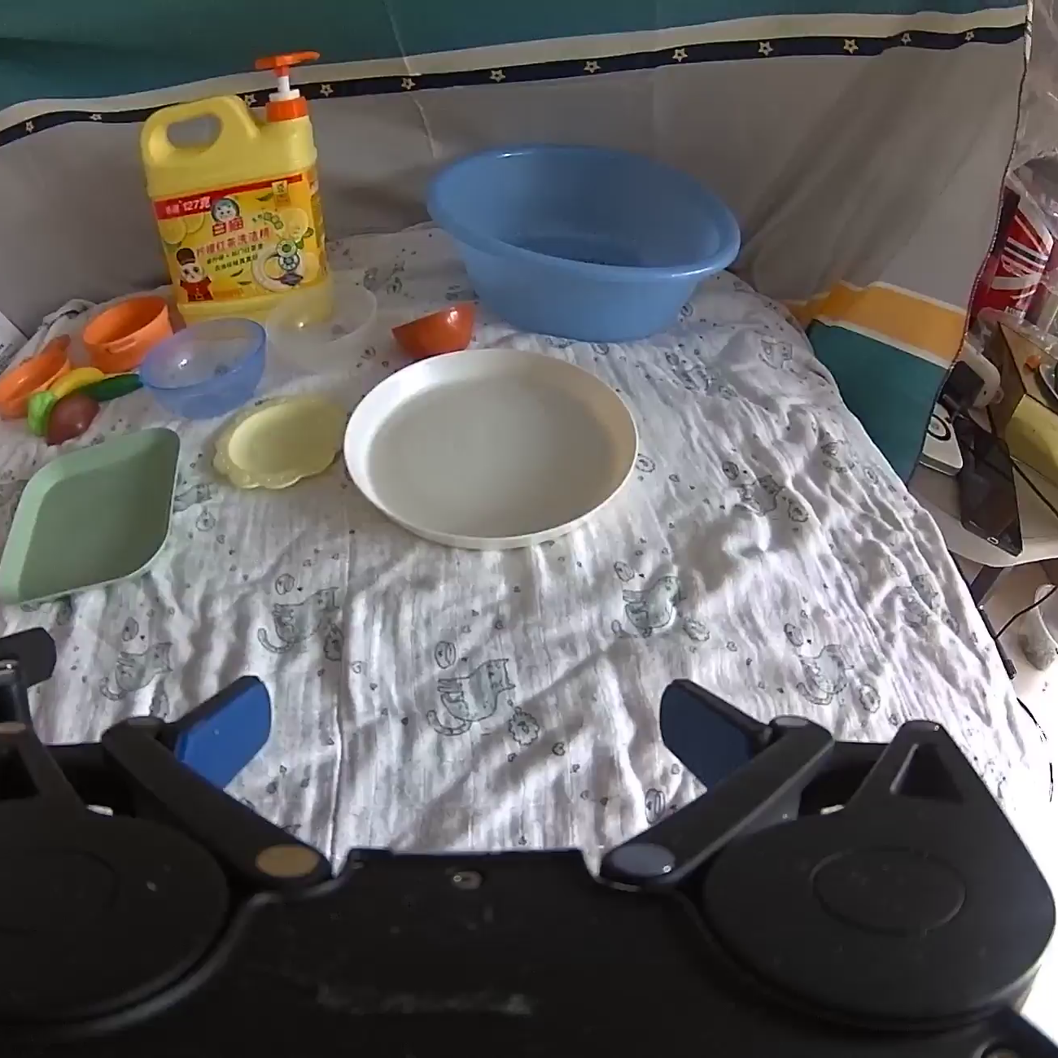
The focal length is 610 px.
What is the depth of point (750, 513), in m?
0.347
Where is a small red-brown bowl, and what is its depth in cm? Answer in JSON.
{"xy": [442, 332], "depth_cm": 43.7}
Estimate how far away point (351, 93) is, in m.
0.500
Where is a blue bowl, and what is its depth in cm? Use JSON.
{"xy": [592, 244], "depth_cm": 58.1}
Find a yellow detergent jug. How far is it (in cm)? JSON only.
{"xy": [238, 215], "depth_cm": 42.7}
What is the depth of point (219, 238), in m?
0.441
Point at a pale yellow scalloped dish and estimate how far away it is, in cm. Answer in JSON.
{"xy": [279, 442], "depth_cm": 41.1}
